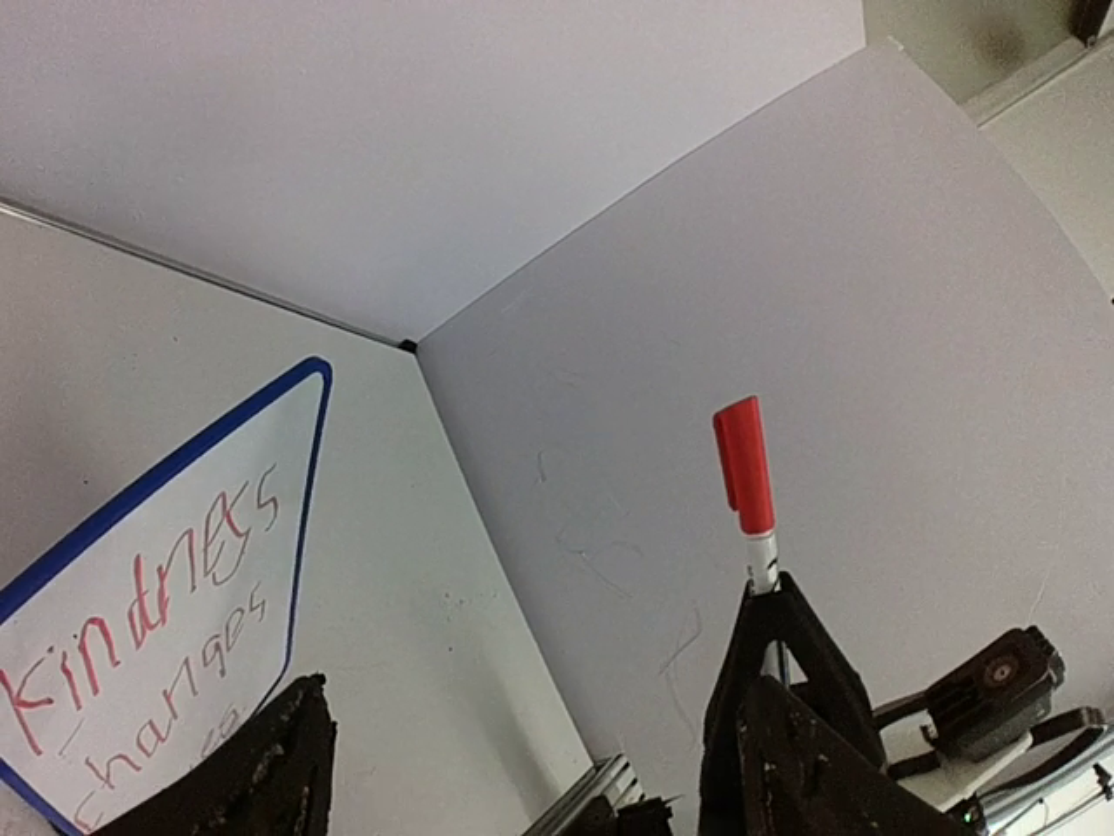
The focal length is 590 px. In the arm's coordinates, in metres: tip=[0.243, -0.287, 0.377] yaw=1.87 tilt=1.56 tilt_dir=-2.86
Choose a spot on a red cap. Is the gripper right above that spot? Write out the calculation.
Red cap: pixel (740, 443)
Spot straight below the gripper: (23, 827)
Offset right in the image ≈ 0.029 m
Offset up in the image ≈ 0.082 m
Image right, in the arm's axes = (cos(yaw), sin(yaw)) = (cos(1.87), sin(1.87)) = (-0.295, 0.956)
Image up, in the arm's axes = (-sin(yaw), cos(yaw)) = (-0.956, -0.295)
Move = offset right × image right + offset up × image up = 0.029 × (-0.295, 0.956) + 0.082 × (-0.956, -0.295) = (-0.087, 0.004) m
Goal = tip + move = (0.243, -0.287) + (-0.087, 0.004) = (0.156, -0.283) m
Length of the move = √((-0.087)² + 0.004²) = 0.087 m
Lined up (within 0.02 m)? 0.087 ≥ 0.02, so no
